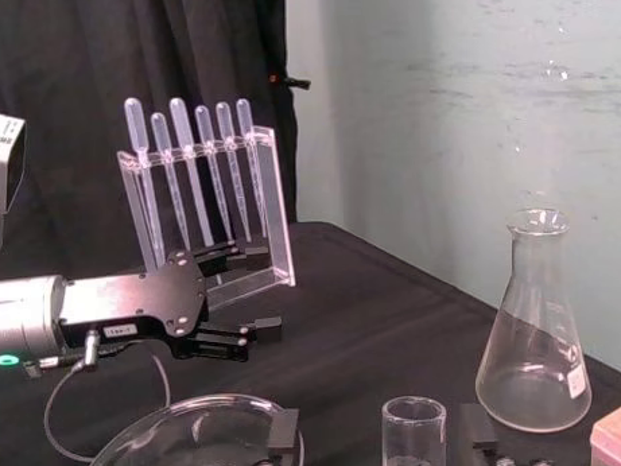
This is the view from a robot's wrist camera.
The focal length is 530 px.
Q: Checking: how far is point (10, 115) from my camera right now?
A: approx. 108.5 cm
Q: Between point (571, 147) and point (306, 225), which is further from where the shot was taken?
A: point (306, 225)
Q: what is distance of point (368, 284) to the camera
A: approx. 62.4 cm
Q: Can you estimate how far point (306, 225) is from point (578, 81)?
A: approx. 44.0 cm
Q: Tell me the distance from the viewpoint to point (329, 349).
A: approx. 51.1 cm
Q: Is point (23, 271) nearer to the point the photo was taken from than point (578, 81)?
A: no
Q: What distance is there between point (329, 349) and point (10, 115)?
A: approx. 90.4 cm
